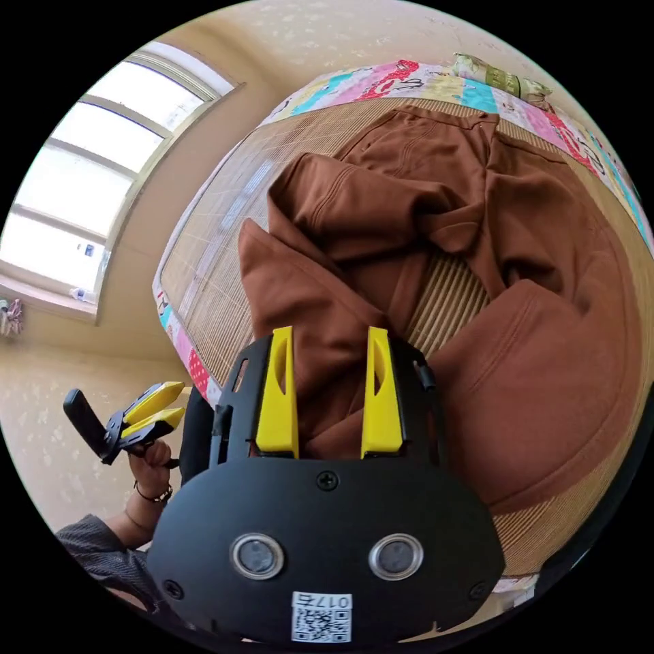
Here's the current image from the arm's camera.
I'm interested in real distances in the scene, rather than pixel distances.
**What distance is there between point x=416, y=271 and point x=473, y=253?**
7.4 centimeters

**Along the optical axis, what's the offset from point x=416, y=271 to point x=303, y=184?**
3.5 centimeters

**So how far is point x=480, y=242 from point x=303, y=184?**
27.0 centimeters

**Let me know whether point x=222, y=180 is farther from the camera than 20 centimeters.**
yes

**Please identify which of point x=216, y=224 and point x=376, y=206 is nearest the camera.**
point x=376, y=206

**Let me check the distance from point x=222, y=180 to point x=376, y=206.**
81.9 centimeters

**is point x=473, y=253 further away than 30 centimeters from cam**
no

